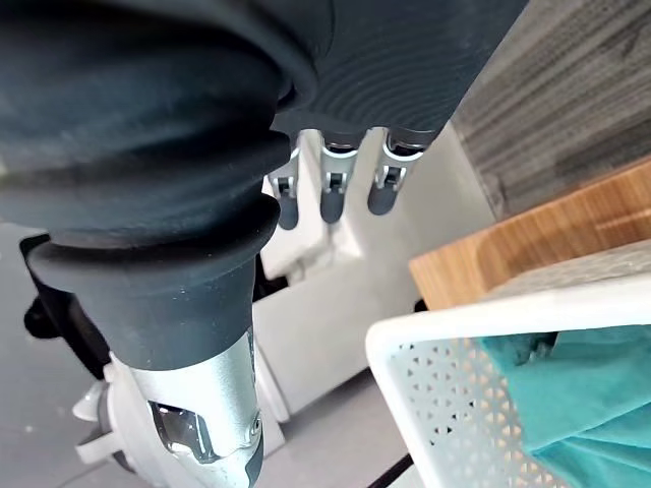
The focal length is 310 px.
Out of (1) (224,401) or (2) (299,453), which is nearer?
(1) (224,401)

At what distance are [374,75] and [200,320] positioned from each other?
2.84 inches

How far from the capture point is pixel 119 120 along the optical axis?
0.132ft

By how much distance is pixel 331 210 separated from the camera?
181 millimetres

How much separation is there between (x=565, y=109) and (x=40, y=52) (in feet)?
2.19

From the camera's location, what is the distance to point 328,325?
43.6cm

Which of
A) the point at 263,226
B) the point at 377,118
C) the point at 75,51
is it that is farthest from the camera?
the point at 377,118

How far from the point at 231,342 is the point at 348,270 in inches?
16.05

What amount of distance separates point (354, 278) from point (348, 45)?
415 mm

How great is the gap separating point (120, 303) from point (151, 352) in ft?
0.04

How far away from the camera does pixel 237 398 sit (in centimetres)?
7.7

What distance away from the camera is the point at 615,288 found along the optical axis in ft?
0.42

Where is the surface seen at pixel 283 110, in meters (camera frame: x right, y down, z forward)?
(-0.007, -0.032, 0.068)

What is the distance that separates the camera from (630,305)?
12.4 cm

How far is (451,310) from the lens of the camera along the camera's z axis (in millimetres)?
195

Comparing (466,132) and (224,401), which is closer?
(224,401)

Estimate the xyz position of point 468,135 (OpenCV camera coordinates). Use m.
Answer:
(0.320, -0.253, 0.650)

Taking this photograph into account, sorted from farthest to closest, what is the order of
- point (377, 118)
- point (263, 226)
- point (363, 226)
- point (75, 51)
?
point (363, 226)
point (377, 118)
point (263, 226)
point (75, 51)

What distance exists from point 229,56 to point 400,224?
505 millimetres

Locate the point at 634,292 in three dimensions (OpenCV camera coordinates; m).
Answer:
(0.130, 0.015, 0.124)

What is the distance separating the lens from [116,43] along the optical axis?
0.134ft

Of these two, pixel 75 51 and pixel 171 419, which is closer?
pixel 75 51

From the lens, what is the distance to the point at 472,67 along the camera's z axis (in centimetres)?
8.3
